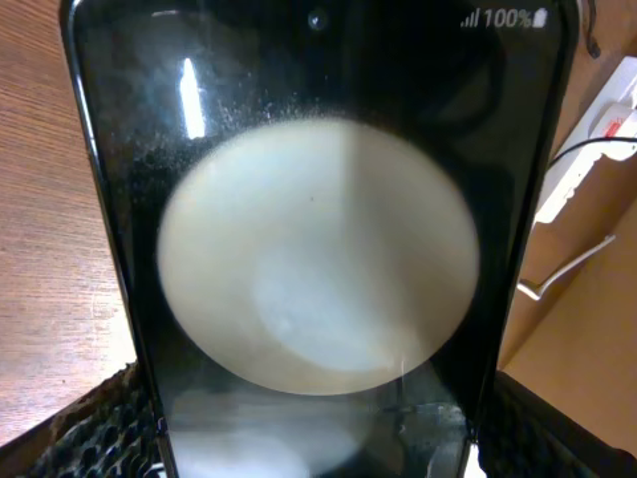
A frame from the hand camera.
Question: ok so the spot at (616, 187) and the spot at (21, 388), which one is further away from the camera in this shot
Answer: the spot at (616, 187)

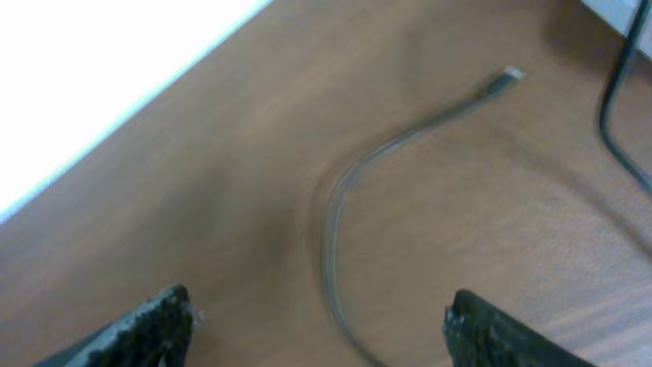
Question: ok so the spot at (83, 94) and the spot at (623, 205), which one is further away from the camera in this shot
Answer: the spot at (83, 94)

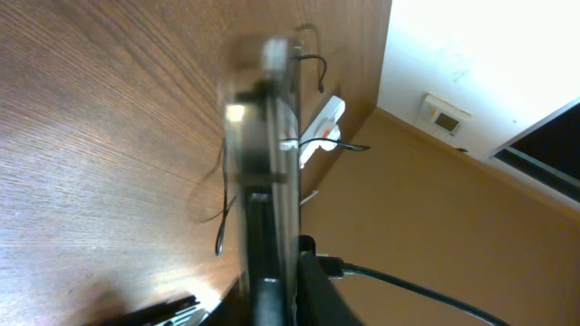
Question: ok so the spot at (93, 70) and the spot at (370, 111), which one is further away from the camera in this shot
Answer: the spot at (370, 111)

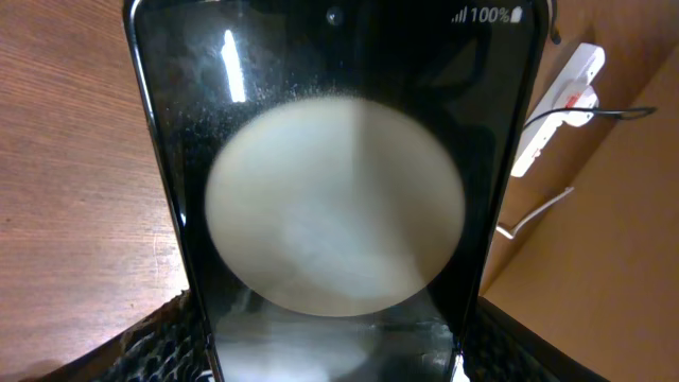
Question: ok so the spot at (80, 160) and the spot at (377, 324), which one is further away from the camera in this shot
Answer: the spot at (80, 160)

